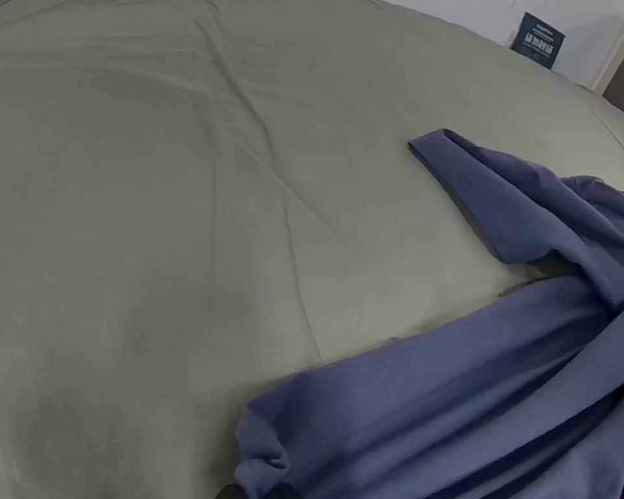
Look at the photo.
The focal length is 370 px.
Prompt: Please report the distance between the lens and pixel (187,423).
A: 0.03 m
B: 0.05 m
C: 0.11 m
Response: C

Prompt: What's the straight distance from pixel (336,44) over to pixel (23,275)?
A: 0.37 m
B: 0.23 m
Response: A

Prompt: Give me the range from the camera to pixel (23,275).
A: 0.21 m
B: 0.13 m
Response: B

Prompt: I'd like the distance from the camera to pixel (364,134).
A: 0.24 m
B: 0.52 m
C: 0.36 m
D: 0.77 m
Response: A

